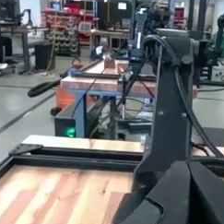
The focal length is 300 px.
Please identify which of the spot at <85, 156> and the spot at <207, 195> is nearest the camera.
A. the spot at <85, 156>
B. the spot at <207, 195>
B
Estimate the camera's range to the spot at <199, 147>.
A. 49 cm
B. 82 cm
B
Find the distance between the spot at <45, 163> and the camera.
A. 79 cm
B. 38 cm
A
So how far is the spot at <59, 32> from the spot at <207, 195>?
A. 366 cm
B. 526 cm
B
